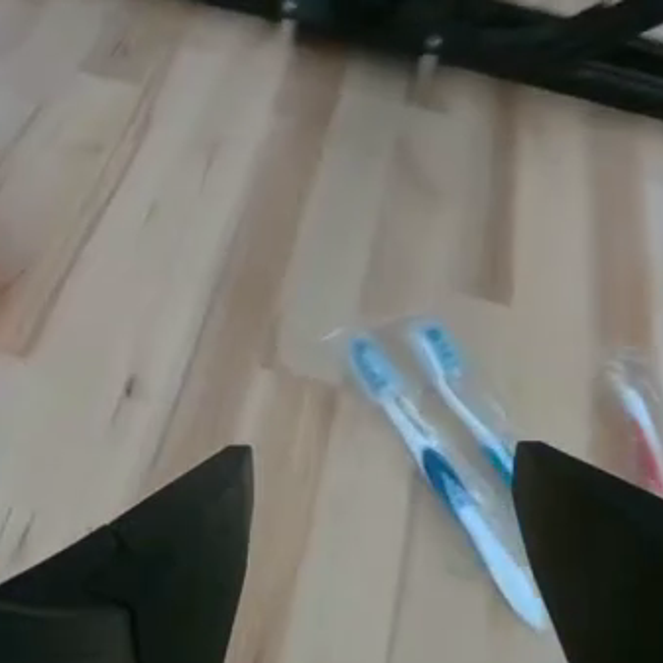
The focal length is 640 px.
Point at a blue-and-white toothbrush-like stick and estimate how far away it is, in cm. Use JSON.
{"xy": [374, 370], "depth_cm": 33.9}
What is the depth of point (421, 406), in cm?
33.2
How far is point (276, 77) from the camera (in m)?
0.449
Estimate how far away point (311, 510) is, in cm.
29.7
